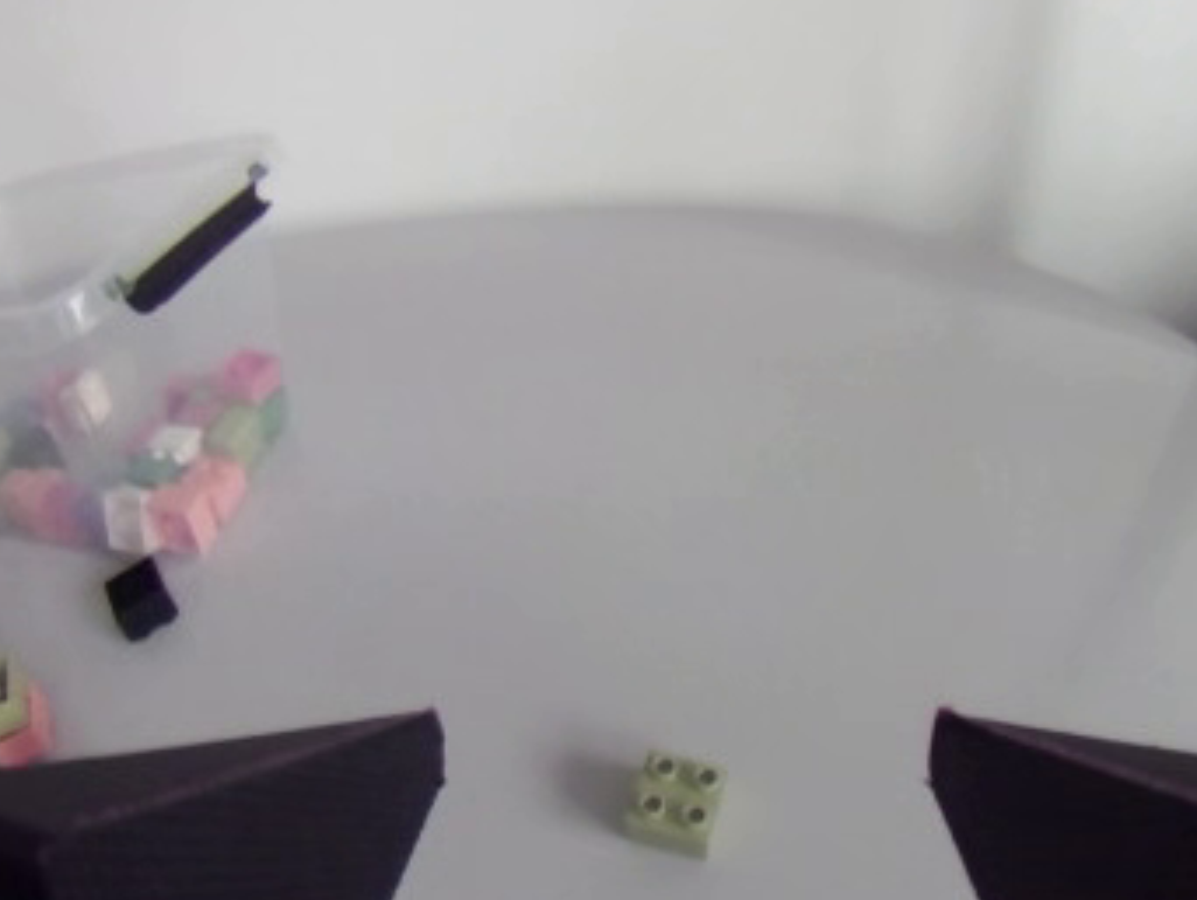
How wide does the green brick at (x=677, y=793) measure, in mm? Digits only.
32

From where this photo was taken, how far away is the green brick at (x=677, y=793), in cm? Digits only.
27.9

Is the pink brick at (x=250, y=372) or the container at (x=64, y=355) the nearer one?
container

